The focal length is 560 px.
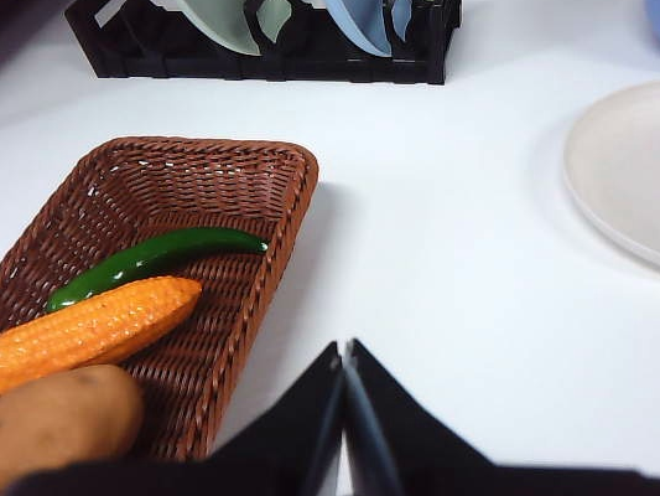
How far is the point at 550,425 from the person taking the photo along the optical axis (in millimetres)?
318

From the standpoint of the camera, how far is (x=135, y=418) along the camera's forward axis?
31.7 centimetres

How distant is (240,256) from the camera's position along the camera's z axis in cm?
42.5

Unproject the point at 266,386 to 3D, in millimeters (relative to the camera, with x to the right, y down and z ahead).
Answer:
(-41, 90, 367)

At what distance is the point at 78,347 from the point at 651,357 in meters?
0.34

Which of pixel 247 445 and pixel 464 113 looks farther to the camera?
pixel 464 113

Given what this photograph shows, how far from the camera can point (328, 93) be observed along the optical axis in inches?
22.87

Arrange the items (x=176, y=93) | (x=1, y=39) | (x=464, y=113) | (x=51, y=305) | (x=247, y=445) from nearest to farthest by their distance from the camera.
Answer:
(x=247, y=445), (x=51, y=305), (x=464, y=113), (x=176, y=93), (x=1, y=39)

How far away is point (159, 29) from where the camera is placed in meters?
0.68

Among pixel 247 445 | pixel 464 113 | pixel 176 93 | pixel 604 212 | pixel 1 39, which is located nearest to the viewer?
pixel 247 445

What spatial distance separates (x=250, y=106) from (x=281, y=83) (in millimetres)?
47

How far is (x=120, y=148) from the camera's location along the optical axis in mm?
451

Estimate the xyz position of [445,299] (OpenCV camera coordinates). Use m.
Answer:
(0.081, 0.036, 0.388)

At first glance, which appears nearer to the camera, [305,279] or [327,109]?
[305,279]

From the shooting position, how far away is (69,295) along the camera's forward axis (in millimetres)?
371

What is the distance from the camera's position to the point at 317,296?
408mm

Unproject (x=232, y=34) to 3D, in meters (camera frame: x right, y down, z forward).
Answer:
(-0.102, -0.223, 0.586)

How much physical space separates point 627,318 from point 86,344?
336 millimetres

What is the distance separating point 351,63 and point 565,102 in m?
0.21

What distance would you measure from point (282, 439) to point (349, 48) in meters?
0.55

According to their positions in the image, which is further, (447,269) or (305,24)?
(305,24)

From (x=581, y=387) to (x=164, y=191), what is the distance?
1.119 feet

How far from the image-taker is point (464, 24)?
2.060 feet
